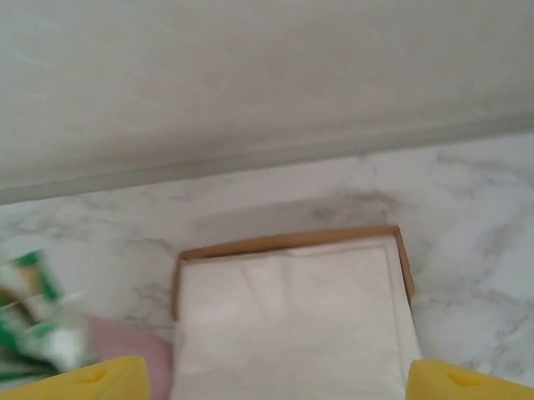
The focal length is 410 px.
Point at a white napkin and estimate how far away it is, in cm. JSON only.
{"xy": [297, 346], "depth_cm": 35.1}
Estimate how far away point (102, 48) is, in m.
0.338
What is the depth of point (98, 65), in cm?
35.6
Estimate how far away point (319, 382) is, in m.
0.334
